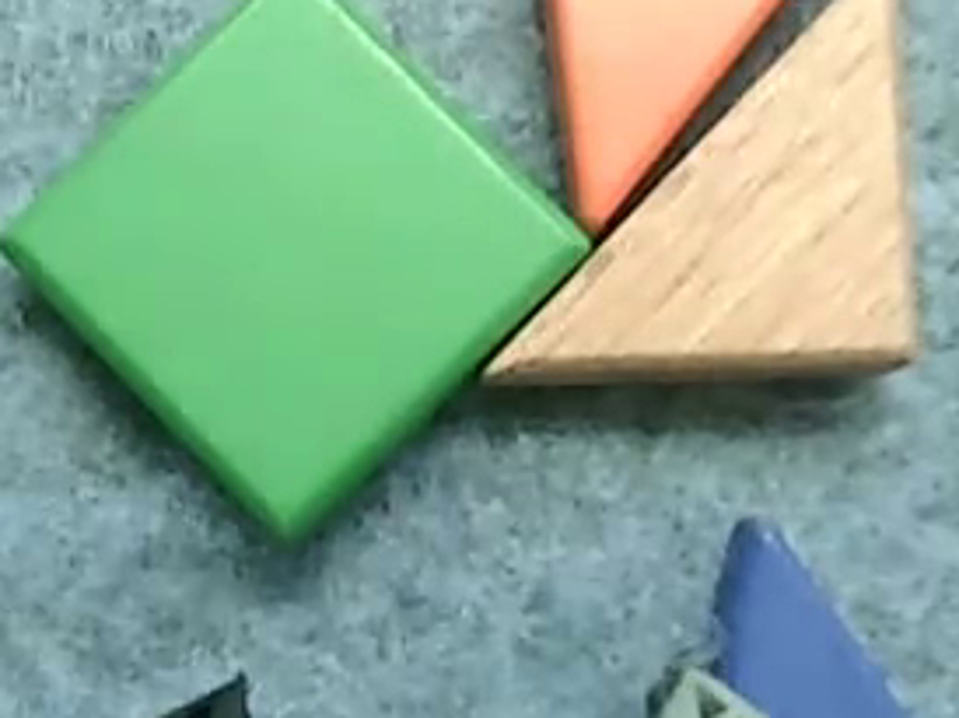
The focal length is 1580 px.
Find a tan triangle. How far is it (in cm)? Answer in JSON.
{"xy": [761, 260], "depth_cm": 12.7}
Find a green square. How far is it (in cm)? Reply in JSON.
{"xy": [295, 250], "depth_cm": 12.8}
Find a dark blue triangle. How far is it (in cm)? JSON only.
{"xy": [792, 656], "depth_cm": 12.4}
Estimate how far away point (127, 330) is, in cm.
12.8
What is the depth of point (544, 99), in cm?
13.8
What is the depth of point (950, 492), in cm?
13.4
